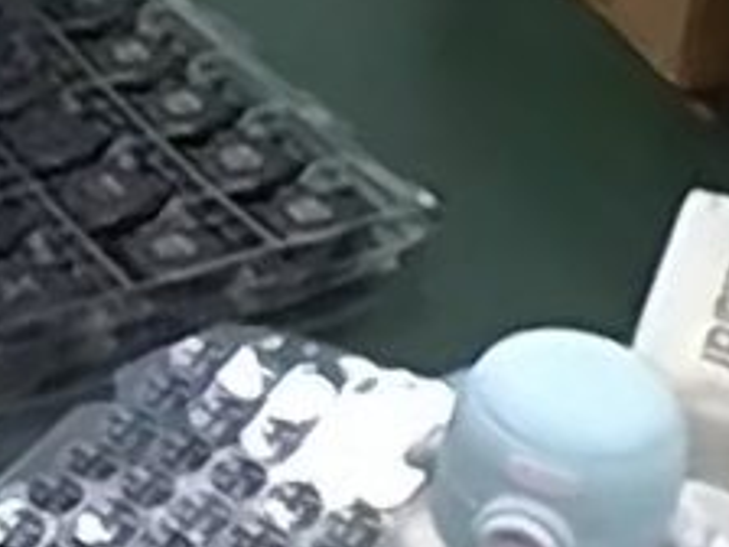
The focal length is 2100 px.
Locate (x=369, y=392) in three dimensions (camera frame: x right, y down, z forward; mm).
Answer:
(2, 46, 822)

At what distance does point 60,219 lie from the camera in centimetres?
91.4

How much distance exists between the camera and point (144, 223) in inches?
35.75

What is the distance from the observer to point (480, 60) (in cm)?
123.9

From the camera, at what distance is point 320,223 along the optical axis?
3.001 ft

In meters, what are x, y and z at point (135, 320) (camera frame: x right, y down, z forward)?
(-0.094, 0.019, 0.860)

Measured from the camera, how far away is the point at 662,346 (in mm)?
828

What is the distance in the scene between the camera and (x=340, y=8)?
155.0cm

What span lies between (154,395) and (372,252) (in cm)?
13.1

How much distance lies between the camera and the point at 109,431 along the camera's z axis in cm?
80.3

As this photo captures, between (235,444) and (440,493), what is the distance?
224 millimetres

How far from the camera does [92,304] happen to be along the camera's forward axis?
2.812 ft

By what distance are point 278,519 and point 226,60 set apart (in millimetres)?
338

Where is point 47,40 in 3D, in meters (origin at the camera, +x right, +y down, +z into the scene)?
(-0.159, -0.117, 1.047)

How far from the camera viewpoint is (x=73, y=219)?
0.913 metres
